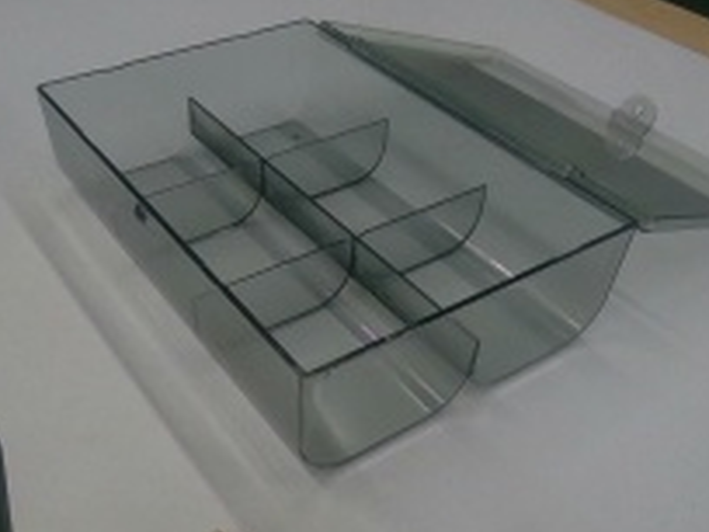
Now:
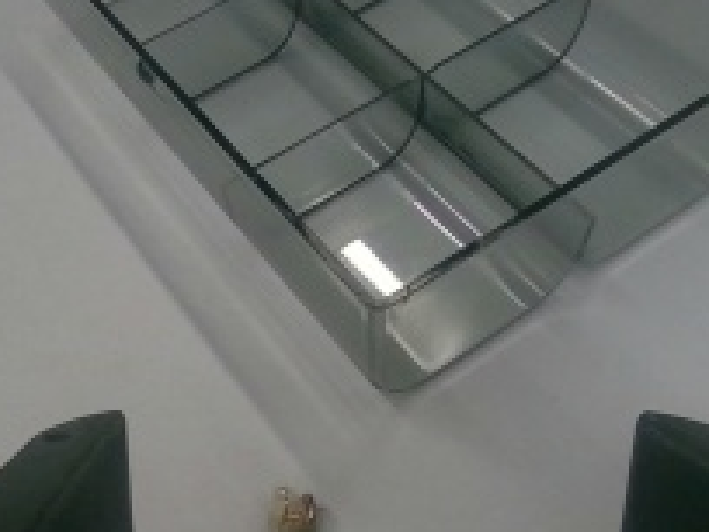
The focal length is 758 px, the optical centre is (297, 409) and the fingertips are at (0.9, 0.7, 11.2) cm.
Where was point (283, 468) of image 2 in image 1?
[219, 522]
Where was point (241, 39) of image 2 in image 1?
[215, 207]
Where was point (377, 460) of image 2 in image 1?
[300, 521]
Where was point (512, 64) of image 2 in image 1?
[425, 241]
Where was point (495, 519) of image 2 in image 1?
out of view
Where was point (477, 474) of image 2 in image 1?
out of view
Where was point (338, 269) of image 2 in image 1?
[276, 346]
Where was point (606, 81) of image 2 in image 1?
[496, 261]
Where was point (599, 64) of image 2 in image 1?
[493, 248]
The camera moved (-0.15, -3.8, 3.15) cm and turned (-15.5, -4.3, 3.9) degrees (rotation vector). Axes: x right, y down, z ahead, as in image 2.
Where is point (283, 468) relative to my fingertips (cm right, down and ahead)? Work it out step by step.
Same point in image 1: (219, 522)
Lens distortion: small
Corrected for the turn = (219, 522) rotated by (15.5, 4.3, -3.9) degrees = (277, 319)
Parallax in y = 319 − 468 = -149 px
Pixels from centre = 319 − 409 = -90 px
Depth = (focal length × move down − pixels from centre × move ahead) ÷ parallax = (758 × (-3.8) − (-90) × 3.15) ÷ (-149) = (-2880.4 − (-283.5)) ÷ (-149) = -2596.9 ÷ (-149) = 17.4 cm
Right of the camera = (x − centre x) × depth ÷ focal length = (283 − 297) × 17.4 ÷ 758 = -0.3 cm
Down from the camera = (y − centre y) × depth ÷ focal length = (468 − 409) × 17.4 ÷ 758 = 1.4 cm
From the fingertips = (right, down, depth) − fingertips = (-0.3, 1.4, 17.4) − (0.9, 0.7, 11.2) = (-1.2, 0.7, 6.2) cm
Between the fingers? no
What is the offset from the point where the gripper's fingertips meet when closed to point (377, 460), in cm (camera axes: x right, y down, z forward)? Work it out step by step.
Same point in image 1: (300, 521)
Lens distortion: small
Corrected for the turn = (300, 521) rotated by (15.5, 4.3, -3.9) degrees = (358, 312)
Parallax in y = 312 − 460 = -148 px
Pixels from centre = 312 − 409 = -97 px
Depth = (focal length × move down − pixels from centre × move ahead) ÷ parallax = (758 × (-3.8) − (-97) × 3.15) ÷ (-148) = (-2880.4 − (-305.55)) ÷ (-148) = -2574.85 ÷ (-148) = 17.4 cm
Right of the camera = (x − centre x) × depth ÷ focal length = (377 − 297) × 17.4 ÷ 758 = 1.8 cm
Down from the camera = (y − centre y) × depth ÷ focal length = (460 − 409) × 17.4 ÷ 758 = 1.2 cm
From the fingertips = (right, down, depth) − fingertips = (1.8, 1.2, 17.4) − (0.9, 0.7, 11.2) = (0.9, 0.5, 6.2) cm
Between the fingers? no
